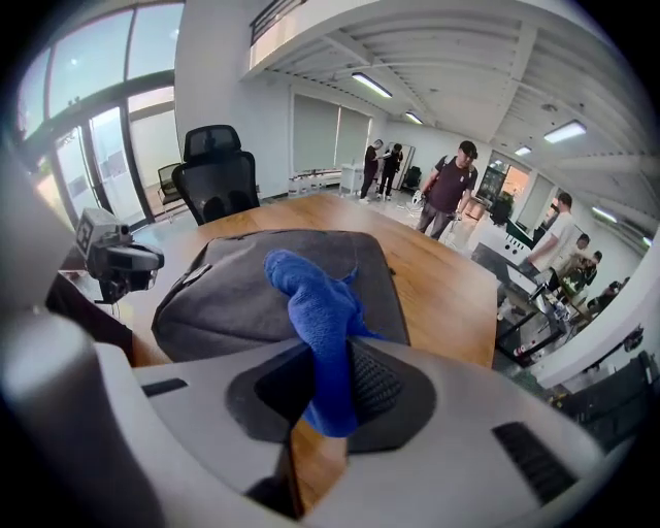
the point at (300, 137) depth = 333.1 centimetres
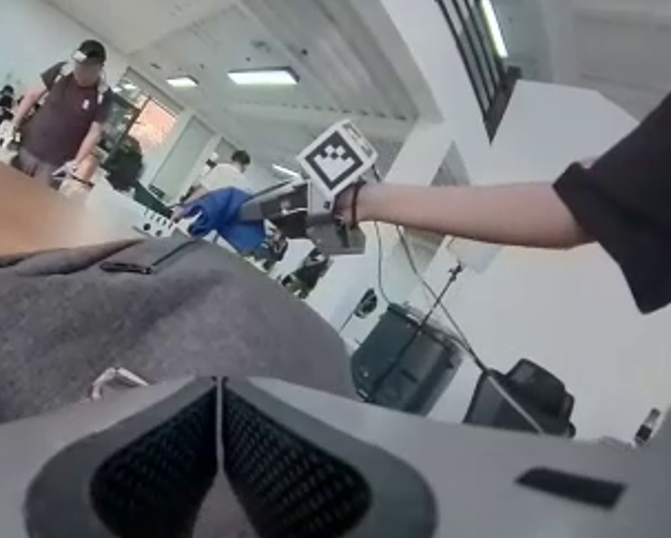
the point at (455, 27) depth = 244.7 centimetres
